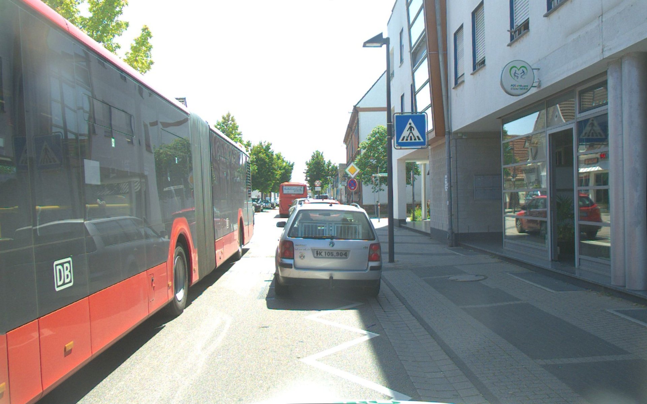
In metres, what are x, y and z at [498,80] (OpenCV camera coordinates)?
(3.70, -2.45, 11.89)

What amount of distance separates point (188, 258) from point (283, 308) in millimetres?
1538

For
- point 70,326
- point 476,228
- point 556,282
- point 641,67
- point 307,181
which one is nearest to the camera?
point 70,326

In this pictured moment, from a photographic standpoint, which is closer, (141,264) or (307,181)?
(141,264)

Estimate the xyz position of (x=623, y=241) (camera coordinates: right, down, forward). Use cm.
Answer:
(411, 57, 758)

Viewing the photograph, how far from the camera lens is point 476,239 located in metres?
15.8

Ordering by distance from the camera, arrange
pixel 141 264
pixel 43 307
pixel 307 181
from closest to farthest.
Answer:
pixel 43 307
pixel 141 264
pixel 307 181

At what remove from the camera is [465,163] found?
51.9 ft

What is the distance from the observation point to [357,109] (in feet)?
165

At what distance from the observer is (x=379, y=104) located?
50.2m

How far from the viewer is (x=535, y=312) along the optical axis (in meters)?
7.03

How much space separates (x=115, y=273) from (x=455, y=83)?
12.5 m

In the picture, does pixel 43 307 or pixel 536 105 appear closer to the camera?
pixel 43 307

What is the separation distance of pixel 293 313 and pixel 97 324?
3538mm

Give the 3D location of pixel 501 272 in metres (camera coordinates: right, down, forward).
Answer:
(3.25, 1.33, 10.23)

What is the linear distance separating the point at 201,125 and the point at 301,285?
3.22 meters

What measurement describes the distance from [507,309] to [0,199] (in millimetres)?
6329

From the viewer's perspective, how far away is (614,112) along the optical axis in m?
7.63

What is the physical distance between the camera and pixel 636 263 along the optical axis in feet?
23.8

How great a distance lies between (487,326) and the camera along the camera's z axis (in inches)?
253

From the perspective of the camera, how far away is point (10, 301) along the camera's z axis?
124 inches

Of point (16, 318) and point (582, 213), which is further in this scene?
point (582, 213)

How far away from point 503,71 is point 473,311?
14.2ft
